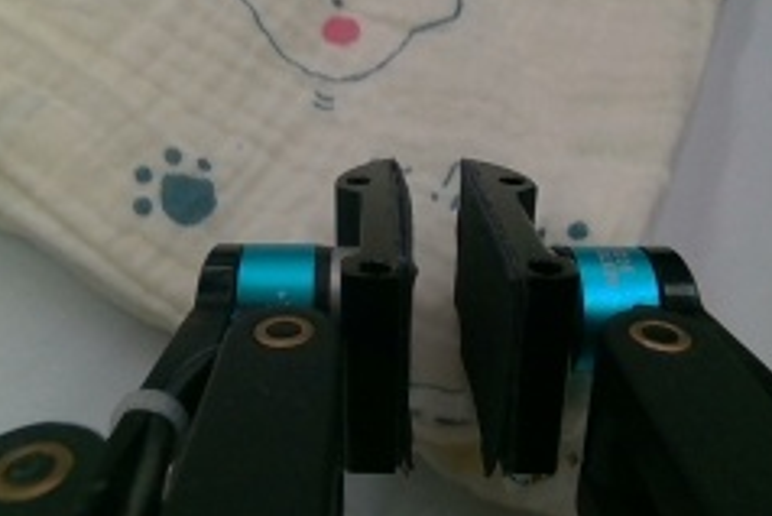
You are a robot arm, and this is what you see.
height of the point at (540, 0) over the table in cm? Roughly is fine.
0
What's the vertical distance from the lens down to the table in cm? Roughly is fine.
12
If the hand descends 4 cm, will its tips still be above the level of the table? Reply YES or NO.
NO.
